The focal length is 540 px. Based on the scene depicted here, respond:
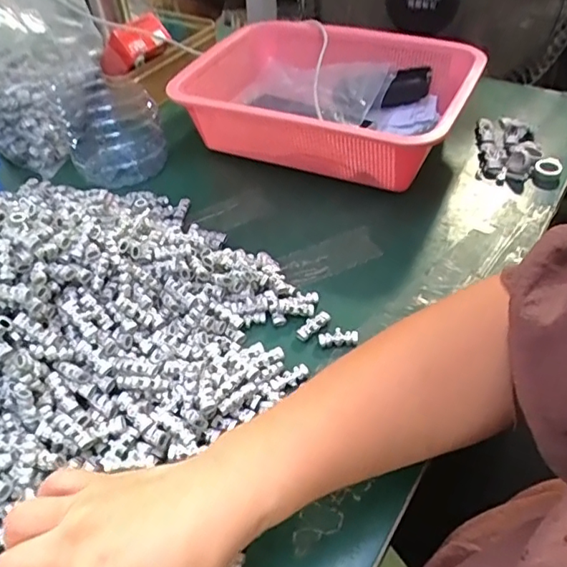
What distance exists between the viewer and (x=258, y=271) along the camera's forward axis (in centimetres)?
45.4

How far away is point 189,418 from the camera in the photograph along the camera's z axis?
363 millimetres

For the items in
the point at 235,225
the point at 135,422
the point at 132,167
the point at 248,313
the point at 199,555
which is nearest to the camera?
the point at 199,555

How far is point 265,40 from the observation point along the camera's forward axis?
25.34 inches

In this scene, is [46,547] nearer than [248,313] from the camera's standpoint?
Yes

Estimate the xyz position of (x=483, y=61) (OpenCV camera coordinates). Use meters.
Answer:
(0.203, -0.226, 0.544)

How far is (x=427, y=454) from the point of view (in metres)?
0.307

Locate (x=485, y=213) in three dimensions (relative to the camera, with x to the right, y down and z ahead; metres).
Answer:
(0.197, -0.068, 0.522)

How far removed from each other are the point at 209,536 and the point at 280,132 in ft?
1.274

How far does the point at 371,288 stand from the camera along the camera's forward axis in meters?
0.456

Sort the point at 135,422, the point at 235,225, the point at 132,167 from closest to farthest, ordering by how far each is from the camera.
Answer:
the point at 135,422
the point at 235,225
the point at 132,167

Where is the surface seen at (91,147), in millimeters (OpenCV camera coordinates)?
(-201, -143, 563)

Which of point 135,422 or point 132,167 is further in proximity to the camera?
point 132,167

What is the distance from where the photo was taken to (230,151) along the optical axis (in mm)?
597

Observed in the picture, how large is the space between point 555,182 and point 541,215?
0.059m

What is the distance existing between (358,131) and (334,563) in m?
0.343

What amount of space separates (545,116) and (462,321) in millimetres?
479

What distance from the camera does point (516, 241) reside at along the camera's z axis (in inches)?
19.31

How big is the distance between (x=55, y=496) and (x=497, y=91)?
2.191 feet

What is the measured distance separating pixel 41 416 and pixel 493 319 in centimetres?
29.8

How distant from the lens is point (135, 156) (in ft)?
2.046

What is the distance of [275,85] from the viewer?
2.151ft

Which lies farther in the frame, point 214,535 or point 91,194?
point 91,194
